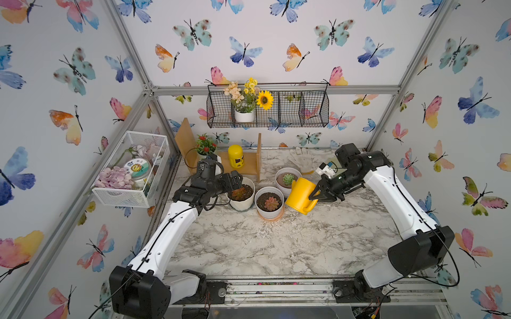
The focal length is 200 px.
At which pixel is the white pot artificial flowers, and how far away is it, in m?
(245, 99), 0.877 m
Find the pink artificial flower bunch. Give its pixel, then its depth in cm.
(111, 177), 59.5 cm
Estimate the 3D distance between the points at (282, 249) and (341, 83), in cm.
80.9
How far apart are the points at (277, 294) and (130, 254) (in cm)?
63.6
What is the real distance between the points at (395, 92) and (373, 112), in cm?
13.1
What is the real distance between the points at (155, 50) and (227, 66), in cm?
30.2
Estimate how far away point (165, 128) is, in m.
1.101
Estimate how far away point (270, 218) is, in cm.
92.9
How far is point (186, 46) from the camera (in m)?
0.827
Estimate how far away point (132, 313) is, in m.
0.415
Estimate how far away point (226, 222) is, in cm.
93.7
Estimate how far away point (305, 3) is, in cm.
72.2
